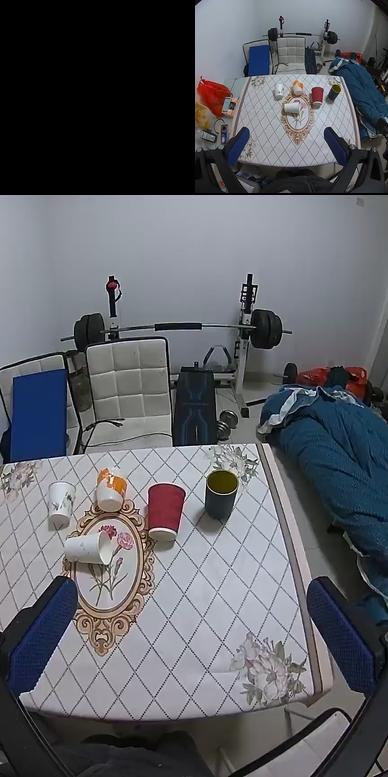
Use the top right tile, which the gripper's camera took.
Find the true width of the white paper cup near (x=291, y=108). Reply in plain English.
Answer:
The white paper cup near (x=291, y=108): about 6.1 cm.
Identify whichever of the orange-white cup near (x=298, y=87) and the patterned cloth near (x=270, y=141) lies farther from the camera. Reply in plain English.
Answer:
The orange-white cup, by depth.
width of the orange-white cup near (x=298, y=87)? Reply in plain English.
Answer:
Somewhere near 7.2 cm.
